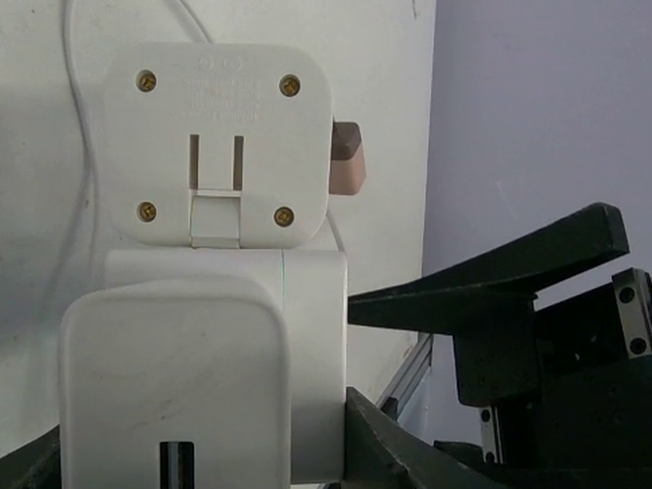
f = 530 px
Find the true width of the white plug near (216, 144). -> 6.0 cm.
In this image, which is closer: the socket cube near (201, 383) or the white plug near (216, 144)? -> The socket cube.
